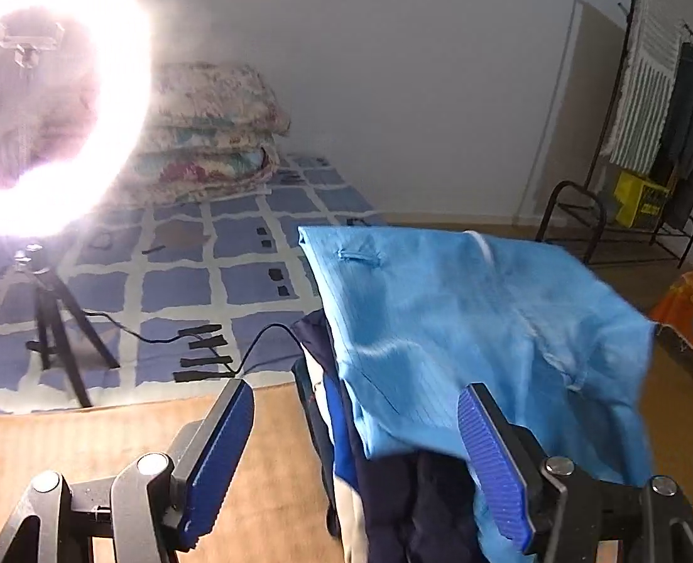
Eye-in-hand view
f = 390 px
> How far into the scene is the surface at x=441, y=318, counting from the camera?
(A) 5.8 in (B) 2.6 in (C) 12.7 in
C
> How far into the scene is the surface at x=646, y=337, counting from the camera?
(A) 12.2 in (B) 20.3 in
A
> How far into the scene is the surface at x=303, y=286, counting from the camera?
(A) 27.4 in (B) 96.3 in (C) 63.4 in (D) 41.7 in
A
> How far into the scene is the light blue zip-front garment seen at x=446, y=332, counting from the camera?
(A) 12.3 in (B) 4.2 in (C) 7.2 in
A
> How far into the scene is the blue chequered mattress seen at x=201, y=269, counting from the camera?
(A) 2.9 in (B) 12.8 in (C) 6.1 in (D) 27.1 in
D
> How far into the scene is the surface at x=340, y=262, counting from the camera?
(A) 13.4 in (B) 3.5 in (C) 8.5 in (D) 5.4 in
A
